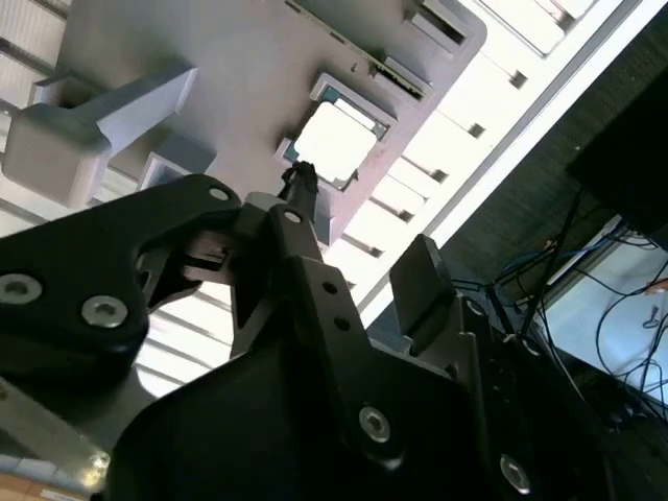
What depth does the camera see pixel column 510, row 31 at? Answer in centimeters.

25.0 centimeters

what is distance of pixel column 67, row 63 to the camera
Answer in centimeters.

25.8 centimeters

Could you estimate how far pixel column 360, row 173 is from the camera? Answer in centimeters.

29.3 centimeters

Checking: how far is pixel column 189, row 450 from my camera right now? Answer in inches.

2.2 inches

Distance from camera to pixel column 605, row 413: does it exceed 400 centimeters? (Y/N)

N

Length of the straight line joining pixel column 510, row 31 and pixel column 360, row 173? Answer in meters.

0.127 meters

